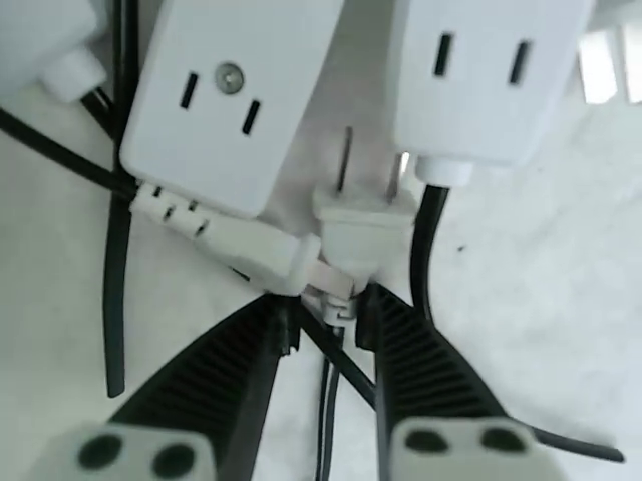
Q: What's the range from the camera to the white two-prong plug @ (x=363, y=219)?
A: 11.3 centimeters from the camera.
Q: How far would I have to move to get from point (x=354, y=91) to the white two-prong plug @ (x=363, y=219) in a straight line?
A: Around 3.1 centimeters, point to point.
Q: Estimate how far from the lens point (x=354, y=91) is.
A: Point (x=354, y=91) sits about 10.2 centimeters away.
Q: Tell me how far into the scene point (x=271, y=222) sits, measured from the camera.
A: Point (x=271, y=222) sits about 11.8 centimeters away.
Q: So how far away from us is point (x=274, y=283) in this picture?
A: Looks like 11.4 centimeters.
Q: For this photo, is point (x=463, y=444) or point (x=183, y=215) closer to the camera?
A: Point (x=463, y=444) is closer to the camera.
Q: Point (x=463, y=444) and point (x=274, y=283): distance?
A: approx 5.7 centimeters
Q: Checking: how far is point (x=196, y=384) from my camera right now?
A: 9.2 centimeters.
